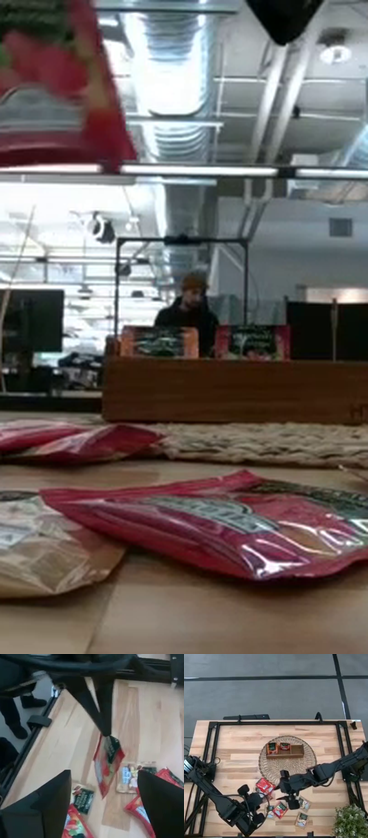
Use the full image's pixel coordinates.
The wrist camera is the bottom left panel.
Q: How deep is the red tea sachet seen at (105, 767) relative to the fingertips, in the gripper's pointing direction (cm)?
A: 6.1 cm
